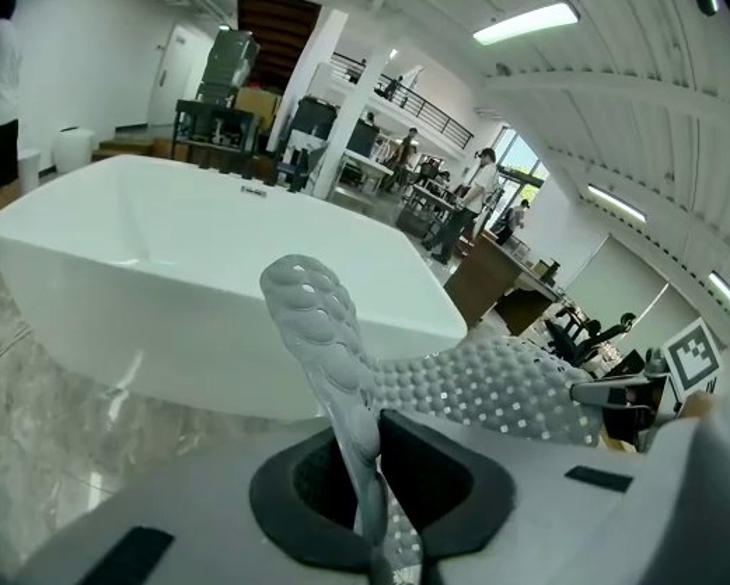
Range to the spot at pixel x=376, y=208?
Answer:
Approx. 359.0 centimeters.
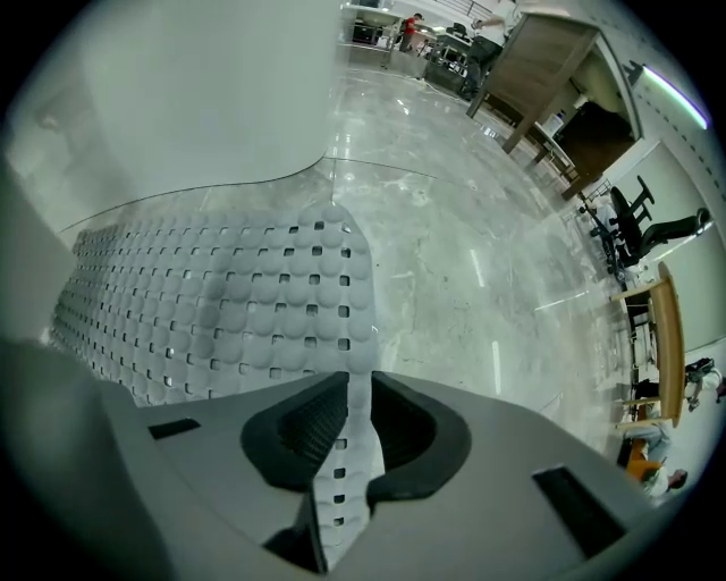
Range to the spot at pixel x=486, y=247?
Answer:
Approx. 21.9 centimeters.
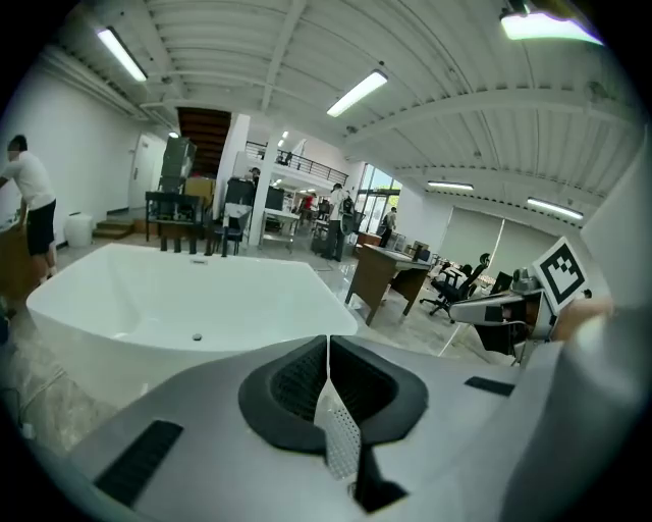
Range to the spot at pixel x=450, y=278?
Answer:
Approx. 217.7 centimeters.
